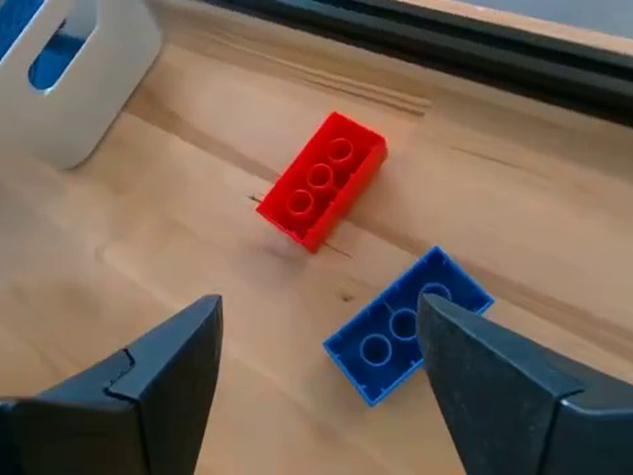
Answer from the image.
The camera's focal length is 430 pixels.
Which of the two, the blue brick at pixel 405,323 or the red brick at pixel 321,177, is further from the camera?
the red brick
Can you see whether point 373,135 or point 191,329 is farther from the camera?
point 373,135
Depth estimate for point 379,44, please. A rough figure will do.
25 centimeters
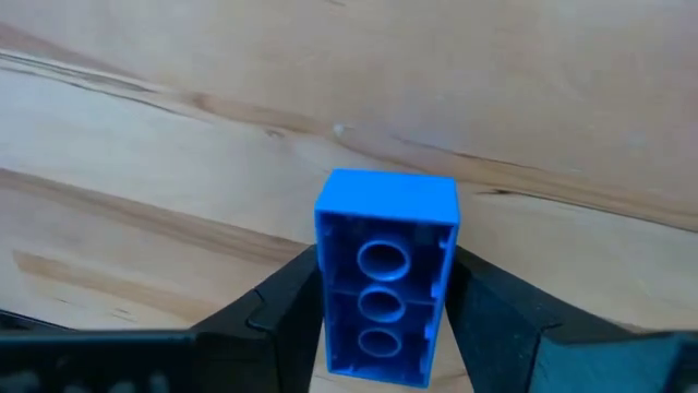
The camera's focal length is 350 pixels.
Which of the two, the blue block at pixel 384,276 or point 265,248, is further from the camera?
point 265,248
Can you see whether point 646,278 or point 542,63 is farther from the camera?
point 646,278
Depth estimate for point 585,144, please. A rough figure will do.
8 centimeters
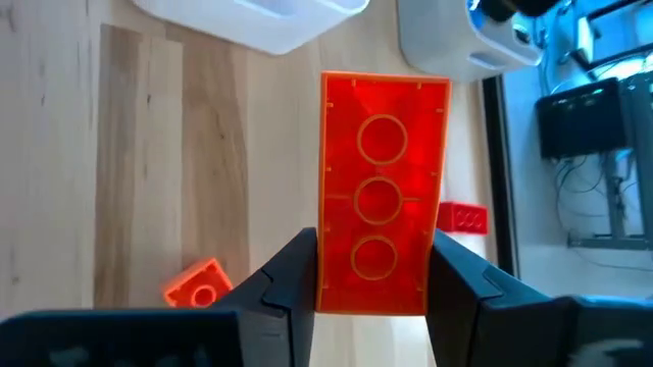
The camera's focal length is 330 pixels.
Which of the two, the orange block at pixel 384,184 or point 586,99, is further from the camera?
point 586,99
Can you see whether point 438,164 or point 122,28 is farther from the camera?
point 122,28
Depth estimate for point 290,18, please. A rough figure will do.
20 centimeters
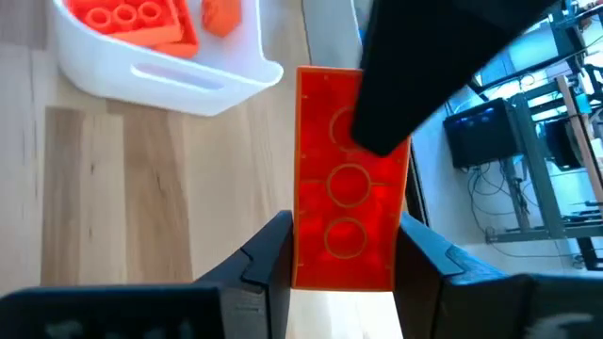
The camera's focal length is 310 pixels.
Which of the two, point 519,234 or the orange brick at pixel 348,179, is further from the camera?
point 519,234
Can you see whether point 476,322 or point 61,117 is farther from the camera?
point 61,117
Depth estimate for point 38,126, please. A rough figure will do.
19 centimeters
